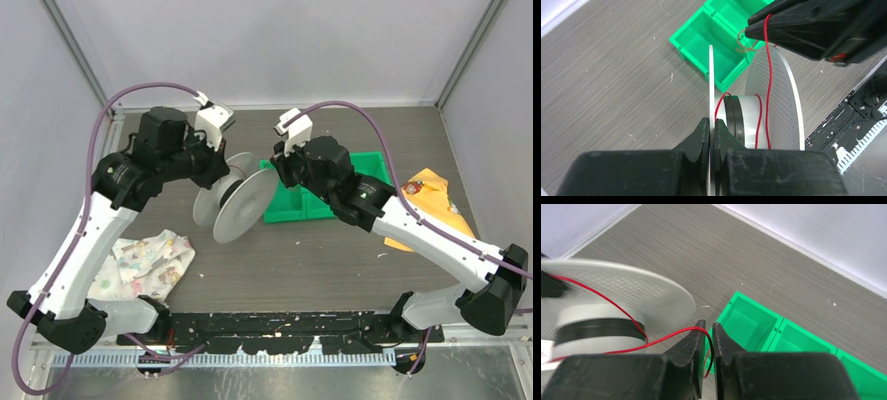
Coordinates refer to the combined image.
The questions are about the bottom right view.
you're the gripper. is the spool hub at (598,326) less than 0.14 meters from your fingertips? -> Yes
